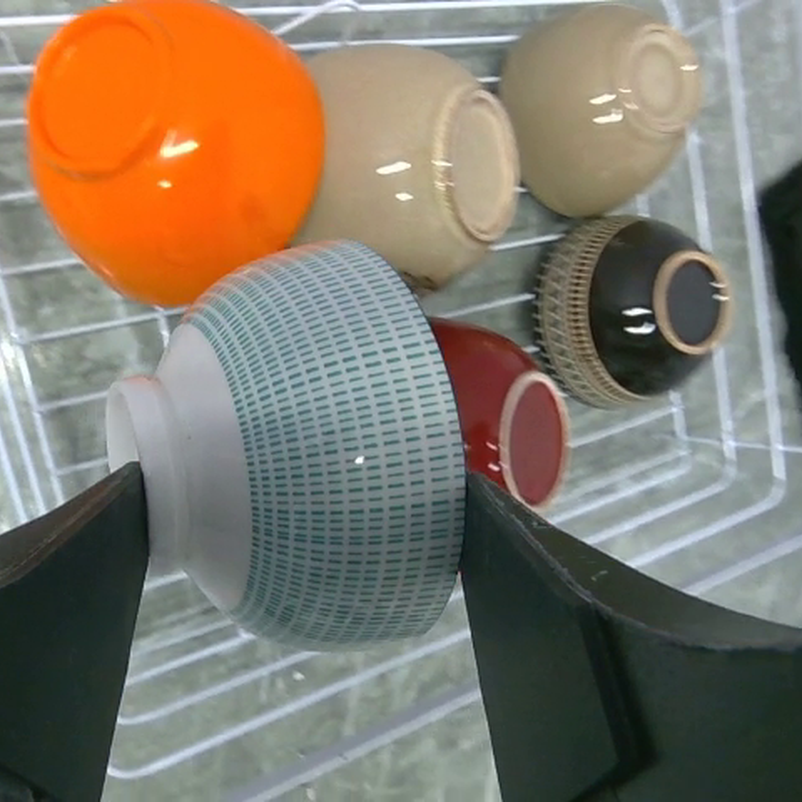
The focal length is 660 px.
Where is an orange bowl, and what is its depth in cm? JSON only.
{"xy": [176, 116], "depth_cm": 20.6}
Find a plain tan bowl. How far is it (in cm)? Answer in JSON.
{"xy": [421, 162], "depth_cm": 23.8}
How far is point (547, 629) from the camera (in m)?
0.088
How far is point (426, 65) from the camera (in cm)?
24.8
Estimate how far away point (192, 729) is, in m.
0.340
